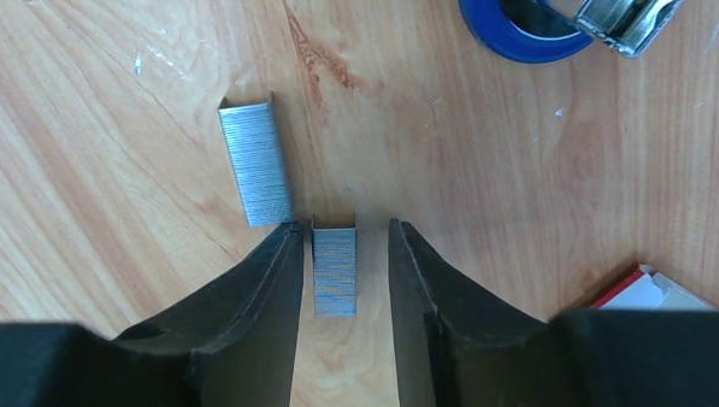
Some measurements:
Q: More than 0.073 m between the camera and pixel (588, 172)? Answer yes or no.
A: Yes
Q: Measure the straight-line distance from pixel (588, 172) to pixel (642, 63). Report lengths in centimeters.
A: 3.2 cm
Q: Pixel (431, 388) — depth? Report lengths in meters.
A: 0.074 m
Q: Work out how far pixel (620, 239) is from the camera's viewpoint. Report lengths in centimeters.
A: 16.0 cm
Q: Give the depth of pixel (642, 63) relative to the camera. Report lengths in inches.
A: 5.0 in
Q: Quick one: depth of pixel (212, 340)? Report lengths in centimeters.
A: 6.7 cm
